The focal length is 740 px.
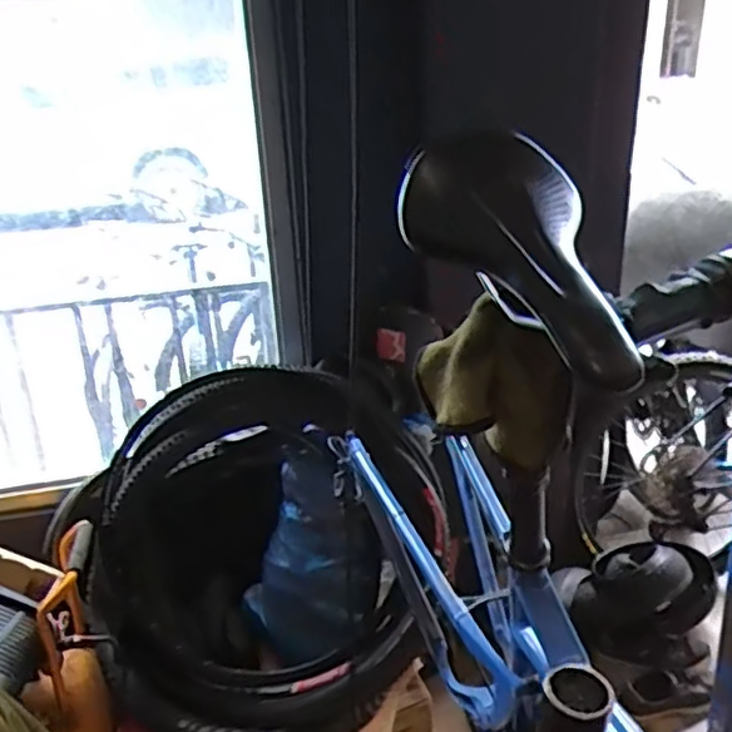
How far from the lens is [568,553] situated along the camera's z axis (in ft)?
6.771

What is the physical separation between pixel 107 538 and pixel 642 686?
1278mm

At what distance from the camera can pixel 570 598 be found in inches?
73.34

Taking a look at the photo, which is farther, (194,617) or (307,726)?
(194,617)

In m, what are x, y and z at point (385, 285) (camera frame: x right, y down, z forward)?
(0.043, -0.180, 1.650)

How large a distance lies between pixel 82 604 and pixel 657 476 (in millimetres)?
1495

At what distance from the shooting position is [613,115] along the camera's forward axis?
5.177ft

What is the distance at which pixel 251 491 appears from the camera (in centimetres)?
167.7

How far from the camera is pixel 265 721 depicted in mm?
1445

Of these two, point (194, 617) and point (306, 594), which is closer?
point (306, 594)

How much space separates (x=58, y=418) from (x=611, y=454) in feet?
4.922

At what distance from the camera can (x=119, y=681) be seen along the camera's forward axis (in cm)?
153.3

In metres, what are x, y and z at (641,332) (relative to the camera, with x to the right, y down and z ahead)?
(0.214, -0.026, 0.576)

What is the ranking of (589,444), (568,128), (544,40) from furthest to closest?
(589,444) → (568,128) → (544,40)

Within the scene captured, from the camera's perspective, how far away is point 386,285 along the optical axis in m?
1.656

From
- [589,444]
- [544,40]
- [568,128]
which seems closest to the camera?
[544,40]

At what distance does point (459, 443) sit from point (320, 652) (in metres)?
0.677

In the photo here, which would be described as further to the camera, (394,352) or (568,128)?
(394,352)

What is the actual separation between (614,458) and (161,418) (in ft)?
4.374

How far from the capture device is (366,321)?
1.632 meters

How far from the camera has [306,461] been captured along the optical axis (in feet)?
5.163

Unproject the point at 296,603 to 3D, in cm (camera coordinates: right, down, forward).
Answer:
(-14.6, 49.7, 154.8)

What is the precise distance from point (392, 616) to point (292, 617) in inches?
8.93
